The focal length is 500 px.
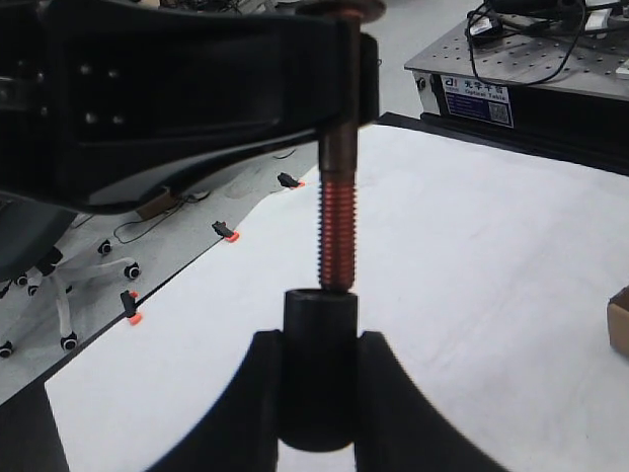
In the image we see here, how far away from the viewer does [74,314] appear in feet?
7.241

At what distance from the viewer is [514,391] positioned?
1.281ft

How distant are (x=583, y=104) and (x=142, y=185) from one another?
1.850 ft

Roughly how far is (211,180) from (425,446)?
3.49 inches

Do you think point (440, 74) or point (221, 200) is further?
point (221, 200)

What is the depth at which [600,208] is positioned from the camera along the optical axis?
0.481m

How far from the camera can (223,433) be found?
0.076m

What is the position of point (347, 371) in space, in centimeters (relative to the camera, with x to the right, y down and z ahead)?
(0.7, 3.0, 11.2)

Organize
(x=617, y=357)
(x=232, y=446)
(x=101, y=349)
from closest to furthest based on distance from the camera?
(x=232, y=446) < (x=617, y=357) < (x=101, y=349)

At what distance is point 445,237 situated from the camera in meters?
0.541

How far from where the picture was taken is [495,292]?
46.3 cm

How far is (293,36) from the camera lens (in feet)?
0.320

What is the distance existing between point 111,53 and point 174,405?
492 mm

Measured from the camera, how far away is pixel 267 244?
2.206ft

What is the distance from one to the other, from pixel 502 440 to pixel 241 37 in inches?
14.25

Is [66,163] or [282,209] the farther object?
[282,209]

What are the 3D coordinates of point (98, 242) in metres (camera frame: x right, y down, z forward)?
(-1.111, 0.033, 2.590)

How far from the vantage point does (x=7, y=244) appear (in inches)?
67.15

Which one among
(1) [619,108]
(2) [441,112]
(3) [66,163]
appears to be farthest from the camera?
(2) [441,112]

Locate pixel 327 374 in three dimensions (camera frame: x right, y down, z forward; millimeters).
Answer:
(3, 30, 110)

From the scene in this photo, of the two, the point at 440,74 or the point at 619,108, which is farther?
the point at 440,74

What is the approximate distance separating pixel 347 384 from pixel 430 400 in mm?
332

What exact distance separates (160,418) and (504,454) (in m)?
0.339
